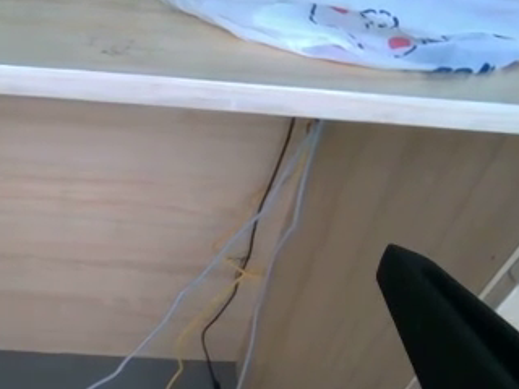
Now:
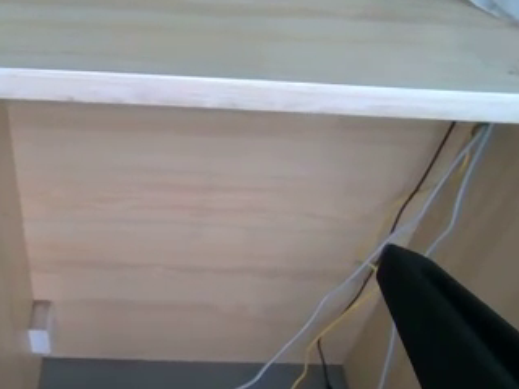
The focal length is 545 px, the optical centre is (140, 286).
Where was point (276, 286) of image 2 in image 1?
[152, 280]
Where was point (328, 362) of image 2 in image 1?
[214, 358]
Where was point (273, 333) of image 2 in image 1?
[159, 328]
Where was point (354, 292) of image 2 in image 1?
[229, 288]
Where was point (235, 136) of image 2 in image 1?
[81, 127]
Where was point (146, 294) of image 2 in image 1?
[25, 284]
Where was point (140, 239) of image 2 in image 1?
[7, 228]
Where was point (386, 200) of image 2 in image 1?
[244, 195]
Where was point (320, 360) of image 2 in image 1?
[204, 356]
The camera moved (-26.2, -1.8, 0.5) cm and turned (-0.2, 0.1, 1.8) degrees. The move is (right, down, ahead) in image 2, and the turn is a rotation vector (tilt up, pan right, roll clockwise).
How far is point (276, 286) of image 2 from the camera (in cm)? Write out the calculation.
In image 1: (152, 280)
Lens distortion: small
Without the rotation = (152, 280) rotated by (0.2, -0.1, -1.8) degrees = (151, 278)
Parallax in x = 151 - 276 = -125 px
Pixels from centre = 151 - 140 = 11 px
Depth = (focal length × move right - pixels from centre × move ahead) / parallax = (545 × (-26.2) - 11 × 0.5) / (-125) = (-14279 - 5.5) / (-125) = -14284.5 / (-125) = 114.3 cm
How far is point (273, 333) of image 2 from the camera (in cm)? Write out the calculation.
In image 1: (159, 328)
Lens distortion: small
Without the rotation = (159, 328) rotated by (0.2, -0.1, -1.8) degrees = (159, 325)
Parallax in x = 159 - 273 = -114 px
Pixels from centre = 159 - 140 = 19 px
Depth = (focal length × move right - pixels from centre × move ahead) / parallax = (545 × (-26.2) - 19 × 0.5) / (-114) = (-14279 - 9.5) / (-114) = -14288.5 / (-114) = 125.3 cm
